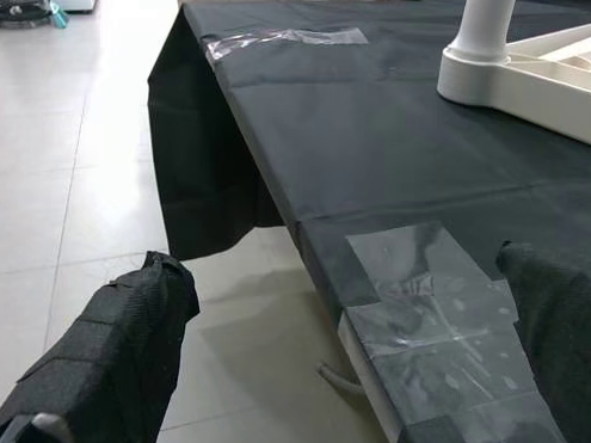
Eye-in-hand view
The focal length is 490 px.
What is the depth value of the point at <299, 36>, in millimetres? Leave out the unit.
549

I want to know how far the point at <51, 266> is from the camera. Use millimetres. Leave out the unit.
1251

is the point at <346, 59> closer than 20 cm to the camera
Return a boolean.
False

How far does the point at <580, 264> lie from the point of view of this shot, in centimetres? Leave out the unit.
7.8

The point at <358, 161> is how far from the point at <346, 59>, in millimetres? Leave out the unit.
213

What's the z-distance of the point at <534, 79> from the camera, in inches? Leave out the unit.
14.6

